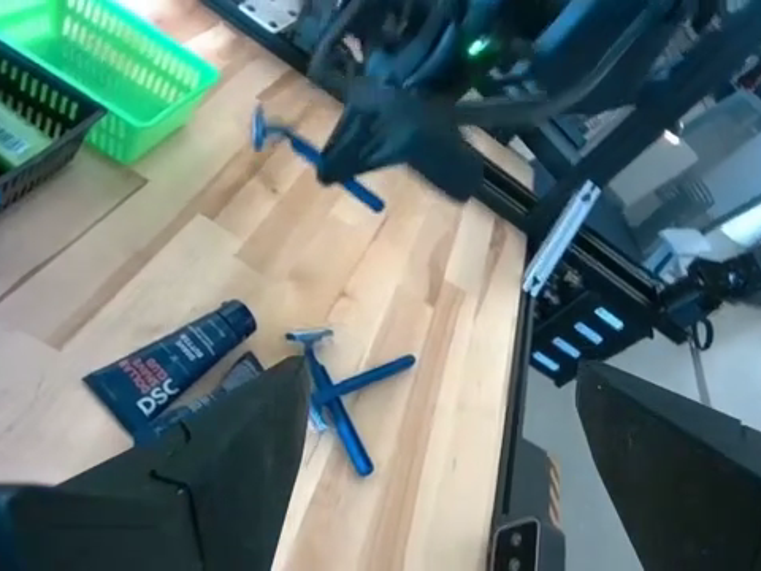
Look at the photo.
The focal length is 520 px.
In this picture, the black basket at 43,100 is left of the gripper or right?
Left
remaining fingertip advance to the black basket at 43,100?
27.8 centimeters
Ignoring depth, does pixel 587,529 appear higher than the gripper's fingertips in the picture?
No
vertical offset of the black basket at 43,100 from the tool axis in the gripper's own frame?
Up 5.8 centimeters
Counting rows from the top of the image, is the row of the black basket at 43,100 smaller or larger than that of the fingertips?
Smaller
